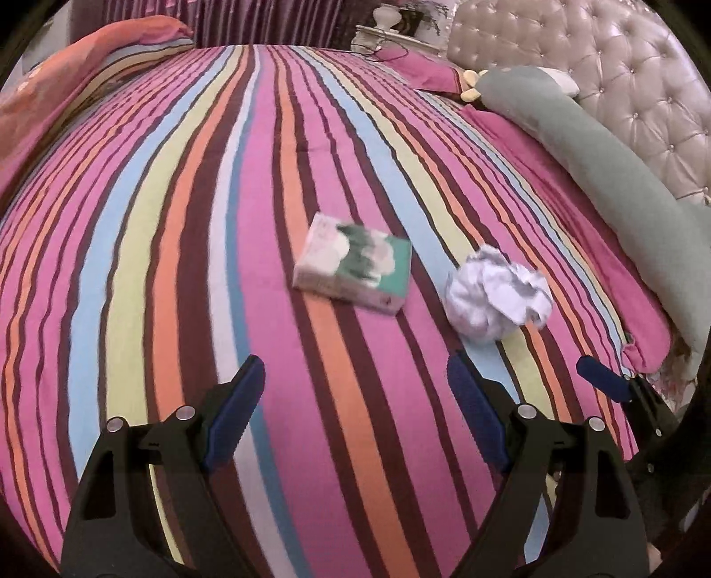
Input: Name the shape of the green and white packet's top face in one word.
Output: Rectangular
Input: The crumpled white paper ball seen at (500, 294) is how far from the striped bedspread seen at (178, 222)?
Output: approx. 22.8 cm
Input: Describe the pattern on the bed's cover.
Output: The bed's cover has stripes in many colours, including pink, orange, blue and brown.
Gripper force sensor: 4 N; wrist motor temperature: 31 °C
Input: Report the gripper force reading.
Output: The gripper force reading is 4 N.
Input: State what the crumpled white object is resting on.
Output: The crumpled white object is resting on the bedspread.
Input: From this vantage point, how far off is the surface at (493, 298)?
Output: approx. 14.1 cm
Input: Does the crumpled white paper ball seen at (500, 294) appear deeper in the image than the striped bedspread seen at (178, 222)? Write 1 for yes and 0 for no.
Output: 0
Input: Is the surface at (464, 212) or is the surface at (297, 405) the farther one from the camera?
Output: the surface at (464, 212)
